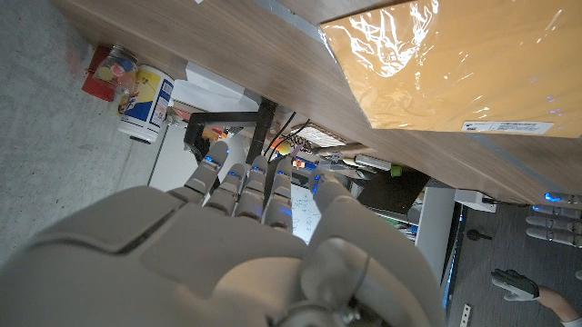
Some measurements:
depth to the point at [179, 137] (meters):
1.786
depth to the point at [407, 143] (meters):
0.507
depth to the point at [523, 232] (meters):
1.324
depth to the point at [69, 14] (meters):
0.472
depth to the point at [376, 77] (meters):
0.298
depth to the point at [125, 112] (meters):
0.604
